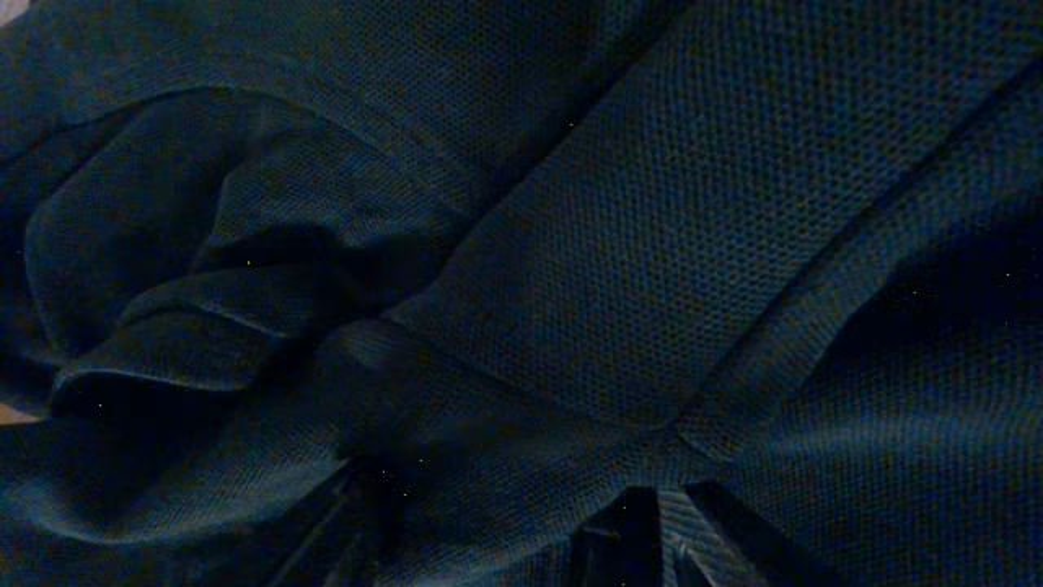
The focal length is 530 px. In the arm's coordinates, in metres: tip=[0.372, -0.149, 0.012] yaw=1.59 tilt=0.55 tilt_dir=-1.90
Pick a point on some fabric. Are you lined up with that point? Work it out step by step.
Fabric: at (551, 251)
Going straight down, the gripper lands at: (518, 481)
Gap right in the image ≈ 0.012 m
Gap up in the image ≈ 0.045 m
Image right, in the arm's axes = (cos(yaw), sin(yaw)) = (cos(1.59), sin(1.59)) = (-0.019, 1.000)
Image up, in the arm's axes = (-sin(yaw), cos(yaw)) = (-1.000, -0.019)
Move = gap right × image right + gap up × image up = 0.012 × (-0.019, 1.000) + 0.045 × (-1.000, -0.019) = (-0.045, 0.011) m
Target = tip + move = (0.372, -0.149) + (-0.045, 0.011) = (0.327, -0.138) m
Length of the move = √((-0.045)² + 0.011²) = 0.046 m
Lined up (within 0.02 m)? 0.046 ≥ 0.02, so no
